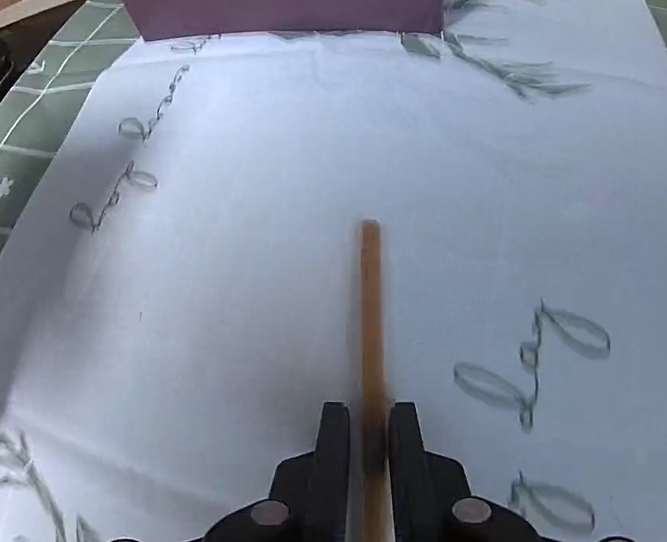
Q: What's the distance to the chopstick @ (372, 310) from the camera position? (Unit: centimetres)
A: Its depth is about 14.5 centimetres.
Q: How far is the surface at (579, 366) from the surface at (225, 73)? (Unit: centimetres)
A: 19.8 centimetres or so.
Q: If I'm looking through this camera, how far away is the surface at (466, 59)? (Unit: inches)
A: I'd say 7.5 inches.
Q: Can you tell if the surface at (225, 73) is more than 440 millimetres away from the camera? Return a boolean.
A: False
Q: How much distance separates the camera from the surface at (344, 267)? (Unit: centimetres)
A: It's 15.4 centimetres away.
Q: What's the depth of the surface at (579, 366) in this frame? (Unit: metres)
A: It's 0.123 metres away.
